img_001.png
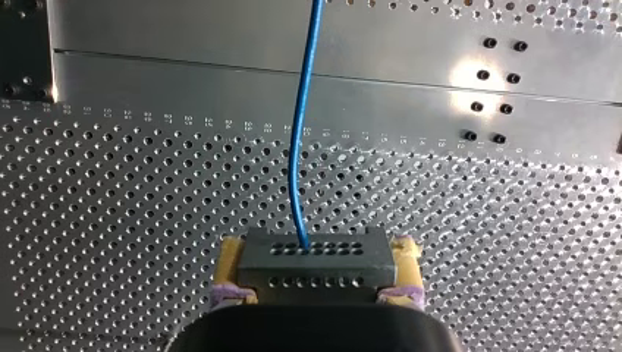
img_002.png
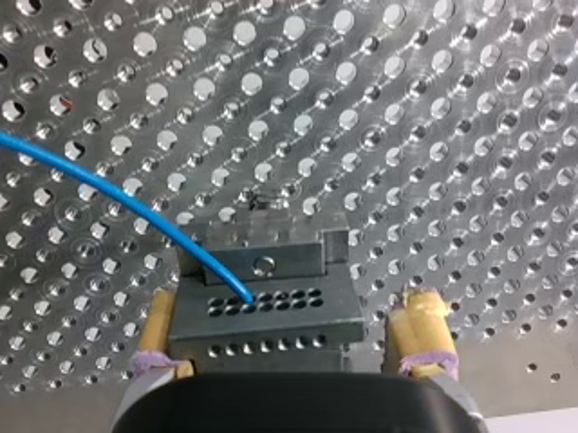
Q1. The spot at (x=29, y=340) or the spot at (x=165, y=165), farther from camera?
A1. The spot at (x=29, y=340)

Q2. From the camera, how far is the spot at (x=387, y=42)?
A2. 22.4 cm

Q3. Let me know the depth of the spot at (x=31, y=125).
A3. 23.2 cm

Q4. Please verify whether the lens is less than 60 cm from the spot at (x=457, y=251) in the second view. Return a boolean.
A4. True

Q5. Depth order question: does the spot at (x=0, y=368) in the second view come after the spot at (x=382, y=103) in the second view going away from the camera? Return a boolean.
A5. True

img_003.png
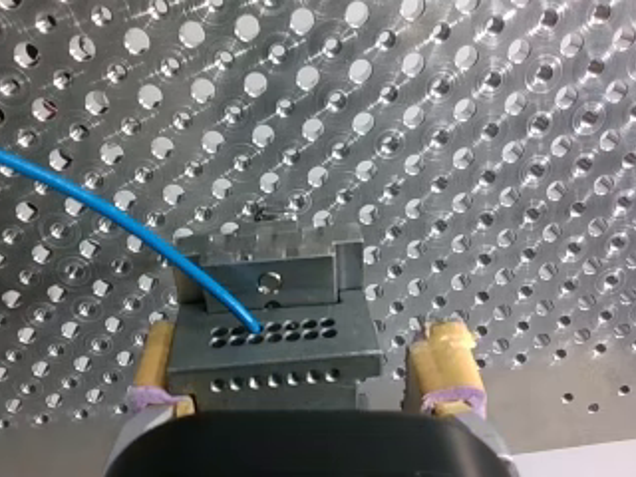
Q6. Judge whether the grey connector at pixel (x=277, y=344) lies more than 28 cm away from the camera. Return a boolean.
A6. False

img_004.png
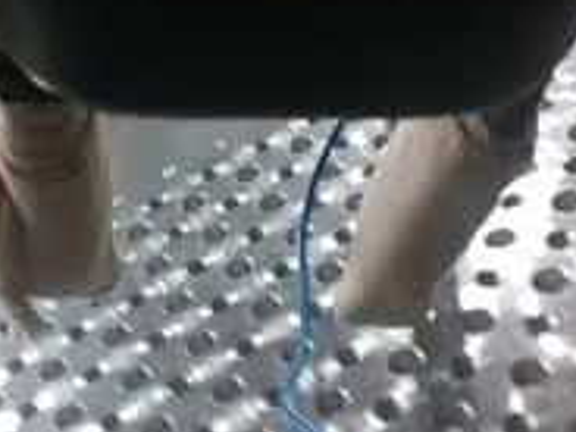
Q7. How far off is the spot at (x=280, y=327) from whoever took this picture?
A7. 25.0 cm

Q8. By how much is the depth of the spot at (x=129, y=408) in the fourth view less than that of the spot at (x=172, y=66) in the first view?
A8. 18.4 cm

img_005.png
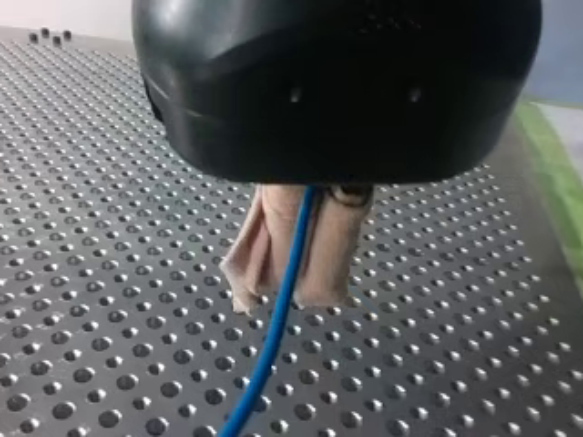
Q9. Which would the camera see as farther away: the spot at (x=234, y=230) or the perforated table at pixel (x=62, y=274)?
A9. The spot at (x=234, y=230)

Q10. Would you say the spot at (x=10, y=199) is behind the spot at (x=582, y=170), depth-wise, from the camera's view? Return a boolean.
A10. False

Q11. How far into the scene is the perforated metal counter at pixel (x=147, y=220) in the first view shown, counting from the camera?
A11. 47.6 cm

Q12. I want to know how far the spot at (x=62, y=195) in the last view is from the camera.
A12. 37.4 cm

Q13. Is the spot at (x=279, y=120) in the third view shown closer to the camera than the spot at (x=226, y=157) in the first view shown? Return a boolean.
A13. True

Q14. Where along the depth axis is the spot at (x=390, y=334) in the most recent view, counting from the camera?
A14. 29.3 cm

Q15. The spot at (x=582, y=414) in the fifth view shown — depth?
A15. 25.5 cm

